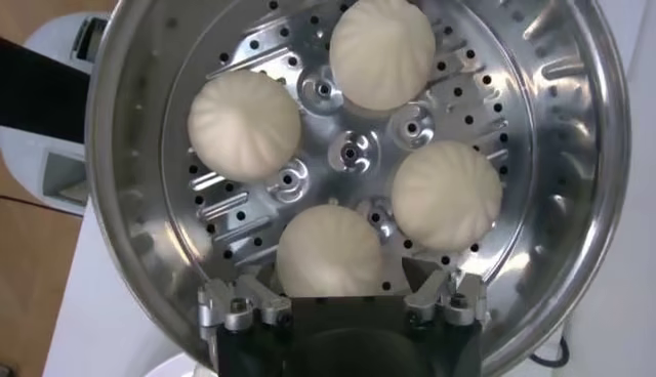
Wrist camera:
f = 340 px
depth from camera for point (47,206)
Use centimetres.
113.2
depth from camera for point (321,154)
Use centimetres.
25.4
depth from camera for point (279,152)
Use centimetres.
22.4
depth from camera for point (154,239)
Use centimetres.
21.4
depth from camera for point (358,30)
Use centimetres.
20.7
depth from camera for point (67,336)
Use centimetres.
39.9
